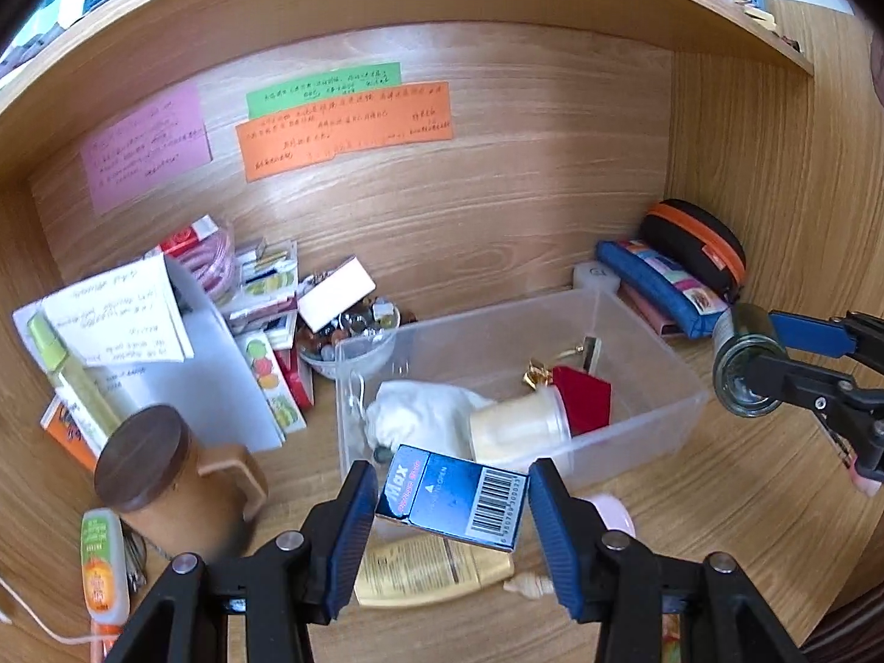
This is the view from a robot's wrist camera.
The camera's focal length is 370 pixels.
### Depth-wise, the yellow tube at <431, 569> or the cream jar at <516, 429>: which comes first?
The nearer one is the yellow tube.

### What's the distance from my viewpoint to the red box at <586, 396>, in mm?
Roughly 319 millimeters from the viewpoint.

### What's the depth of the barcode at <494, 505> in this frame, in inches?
That's 4.5 inches.

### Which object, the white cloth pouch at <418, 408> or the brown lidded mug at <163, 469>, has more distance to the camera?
The white cloth pouch is deeper.

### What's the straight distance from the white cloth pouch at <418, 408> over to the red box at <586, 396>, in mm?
About 150 millimeters.

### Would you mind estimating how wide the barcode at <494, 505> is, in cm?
About 1.4 centimeters.

